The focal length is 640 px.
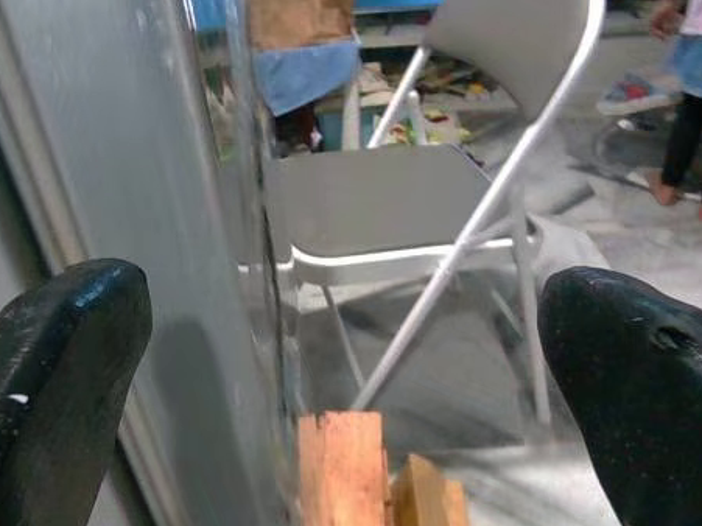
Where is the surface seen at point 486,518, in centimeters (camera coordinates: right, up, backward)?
(20.3, -38.8, -97.8)

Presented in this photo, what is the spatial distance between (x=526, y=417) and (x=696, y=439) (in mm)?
1125

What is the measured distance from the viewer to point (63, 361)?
6.9 centimetres

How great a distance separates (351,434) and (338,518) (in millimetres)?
124

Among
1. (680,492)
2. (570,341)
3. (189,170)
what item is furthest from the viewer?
(189,170)

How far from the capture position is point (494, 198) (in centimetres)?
83.3

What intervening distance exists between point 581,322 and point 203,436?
0.330 feet

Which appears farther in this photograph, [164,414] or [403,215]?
[403,215]

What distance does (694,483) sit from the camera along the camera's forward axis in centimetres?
7.0

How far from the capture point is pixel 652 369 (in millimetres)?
76

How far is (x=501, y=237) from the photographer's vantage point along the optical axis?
2.977ft

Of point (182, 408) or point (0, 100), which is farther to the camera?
point (182, 408)

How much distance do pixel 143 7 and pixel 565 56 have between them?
76.6 centimetres

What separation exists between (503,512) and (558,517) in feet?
0.26

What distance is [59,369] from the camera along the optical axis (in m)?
0.07

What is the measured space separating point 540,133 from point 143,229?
744 mm

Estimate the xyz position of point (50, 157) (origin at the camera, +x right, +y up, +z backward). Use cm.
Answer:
(-5.5, 1.9, -11.1)

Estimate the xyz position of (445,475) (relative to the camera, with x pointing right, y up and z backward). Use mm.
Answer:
(151, -343, -1039)

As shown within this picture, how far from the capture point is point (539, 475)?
1038 mm

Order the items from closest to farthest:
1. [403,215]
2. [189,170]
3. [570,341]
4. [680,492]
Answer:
[680,492], [570,341], [189,170], [403,215]

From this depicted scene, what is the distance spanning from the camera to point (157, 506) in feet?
0.54

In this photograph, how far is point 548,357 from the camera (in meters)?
0.11

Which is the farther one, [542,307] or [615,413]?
[542,307]
